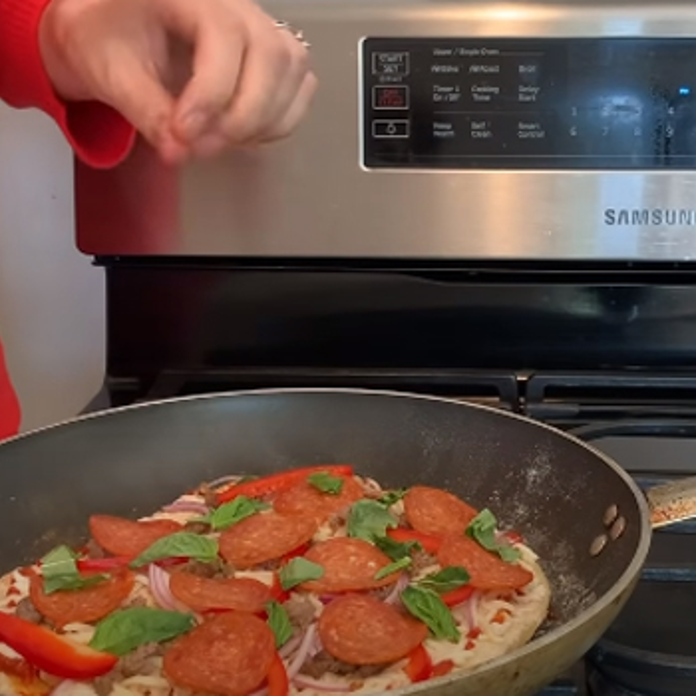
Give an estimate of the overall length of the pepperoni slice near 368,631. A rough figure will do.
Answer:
5 cm.
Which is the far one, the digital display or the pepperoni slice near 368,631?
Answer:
The digital display.
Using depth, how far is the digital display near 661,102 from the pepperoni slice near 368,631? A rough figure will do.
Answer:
37 cm.
